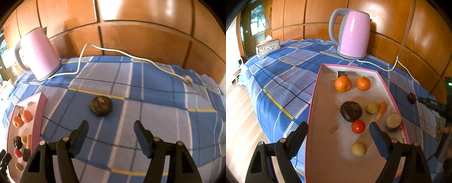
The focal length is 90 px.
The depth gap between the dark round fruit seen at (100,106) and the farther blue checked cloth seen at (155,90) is 0.043 meters.
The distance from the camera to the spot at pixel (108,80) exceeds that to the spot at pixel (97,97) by 0.064 meters.
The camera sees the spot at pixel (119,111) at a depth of 0.185 meters.
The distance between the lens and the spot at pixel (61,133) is 0.155 meters.
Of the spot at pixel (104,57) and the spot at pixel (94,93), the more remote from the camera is the spot at pixel (104,57).
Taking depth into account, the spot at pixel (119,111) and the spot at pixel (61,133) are 0.138 meters apart.
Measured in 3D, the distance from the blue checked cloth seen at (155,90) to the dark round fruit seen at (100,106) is 0.152 meters.
